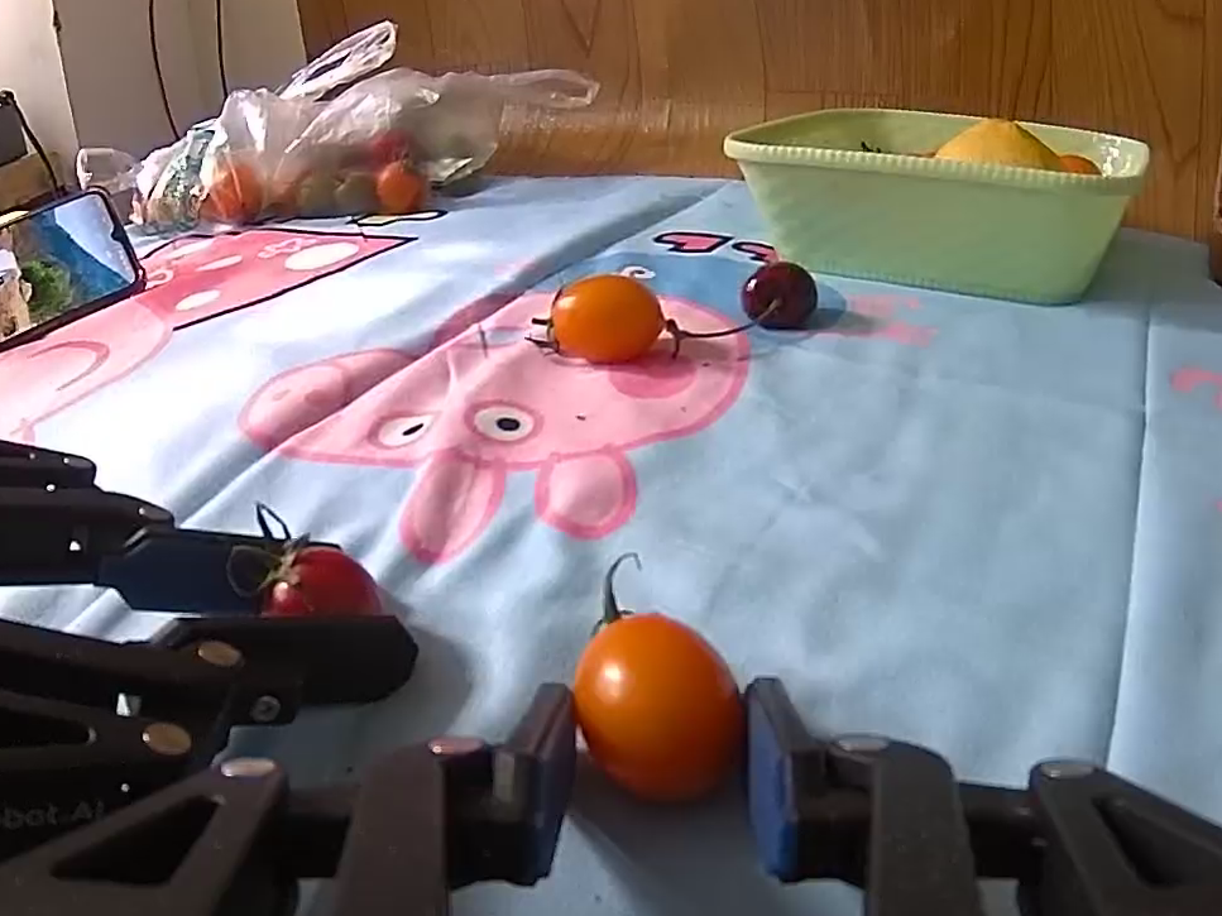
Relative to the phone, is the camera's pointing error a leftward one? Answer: no
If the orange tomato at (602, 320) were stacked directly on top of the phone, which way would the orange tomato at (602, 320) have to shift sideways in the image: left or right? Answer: left
